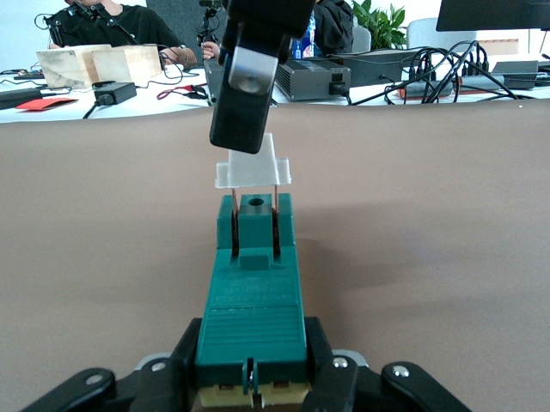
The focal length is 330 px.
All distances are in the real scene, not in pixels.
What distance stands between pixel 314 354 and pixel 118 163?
34.0 cm

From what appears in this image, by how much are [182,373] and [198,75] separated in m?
1.020

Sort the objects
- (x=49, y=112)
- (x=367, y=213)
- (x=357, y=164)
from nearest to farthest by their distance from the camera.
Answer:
(x=367, y=213), (x=357, y=164), (x=49, y=112)

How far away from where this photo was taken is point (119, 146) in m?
0.433

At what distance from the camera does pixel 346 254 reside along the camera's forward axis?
0.715ft

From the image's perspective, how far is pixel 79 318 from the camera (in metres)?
0.179

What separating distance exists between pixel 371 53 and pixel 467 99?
24.4 cm

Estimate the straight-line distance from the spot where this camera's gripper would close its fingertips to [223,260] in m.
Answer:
0.040

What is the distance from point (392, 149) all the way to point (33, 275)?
0.353 meters

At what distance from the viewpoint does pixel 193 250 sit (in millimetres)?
229

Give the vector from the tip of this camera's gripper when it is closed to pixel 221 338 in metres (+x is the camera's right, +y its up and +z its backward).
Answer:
(-0.011, 0.013, 0.039)

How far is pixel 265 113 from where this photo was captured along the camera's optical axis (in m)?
0.149

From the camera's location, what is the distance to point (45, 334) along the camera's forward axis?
170mm

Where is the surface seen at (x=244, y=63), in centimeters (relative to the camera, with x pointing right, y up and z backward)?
(-1.4, 6.2, -14.1)

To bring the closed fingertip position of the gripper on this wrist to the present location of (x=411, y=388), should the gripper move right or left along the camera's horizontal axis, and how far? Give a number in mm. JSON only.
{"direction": "right", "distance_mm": 51}

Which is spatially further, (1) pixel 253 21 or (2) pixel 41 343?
(2) pixel 41 343

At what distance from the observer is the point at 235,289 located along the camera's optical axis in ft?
0.485

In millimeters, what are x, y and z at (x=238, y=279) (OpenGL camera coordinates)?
(-18, -32, -154)

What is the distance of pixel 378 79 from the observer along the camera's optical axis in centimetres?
76.6

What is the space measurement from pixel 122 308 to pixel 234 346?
94 mm

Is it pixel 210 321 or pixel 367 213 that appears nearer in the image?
pixel 210 321

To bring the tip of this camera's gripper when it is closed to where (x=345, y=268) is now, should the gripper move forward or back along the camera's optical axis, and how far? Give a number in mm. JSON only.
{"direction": "forward", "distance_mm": 42}

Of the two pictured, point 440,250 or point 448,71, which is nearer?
point 440,250

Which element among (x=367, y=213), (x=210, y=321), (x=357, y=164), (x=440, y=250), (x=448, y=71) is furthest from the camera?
(x=448, y=71)

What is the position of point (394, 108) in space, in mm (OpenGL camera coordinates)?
(189, 165, -541)

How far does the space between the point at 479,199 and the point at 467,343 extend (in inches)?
6.26

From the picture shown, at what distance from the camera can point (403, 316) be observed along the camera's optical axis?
0.560ft
